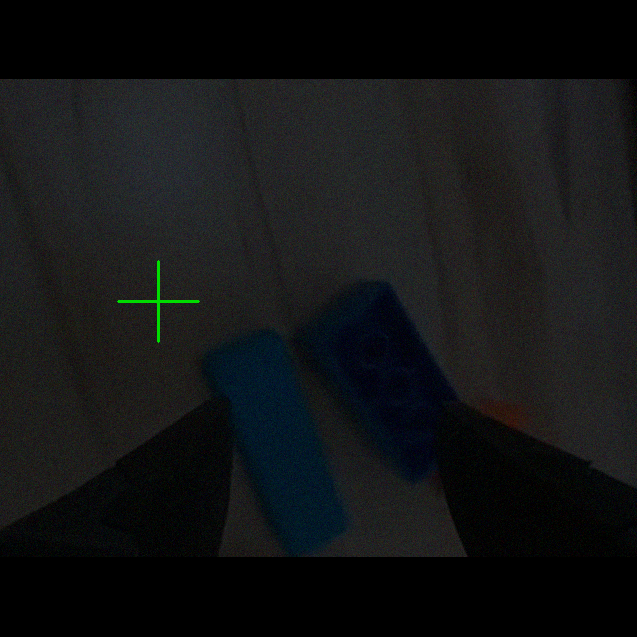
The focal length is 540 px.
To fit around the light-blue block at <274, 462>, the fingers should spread 0.026 m.
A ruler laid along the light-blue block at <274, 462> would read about 0.077 m.
